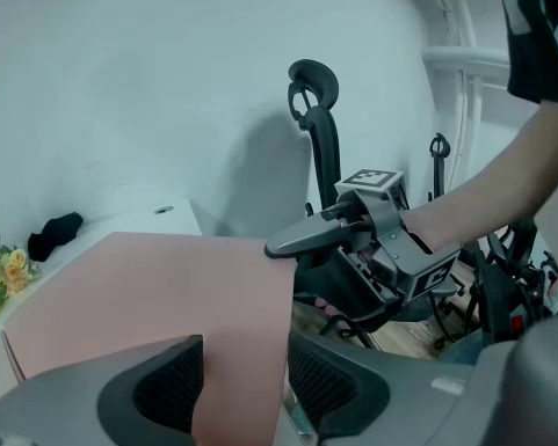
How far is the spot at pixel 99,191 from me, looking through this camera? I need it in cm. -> about 42.7 cm
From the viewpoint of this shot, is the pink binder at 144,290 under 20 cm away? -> yes
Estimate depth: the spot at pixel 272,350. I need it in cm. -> about 9.2 cm
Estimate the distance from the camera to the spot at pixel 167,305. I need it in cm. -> about 9.9 cm
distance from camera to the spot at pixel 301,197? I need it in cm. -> about 92.8 cm
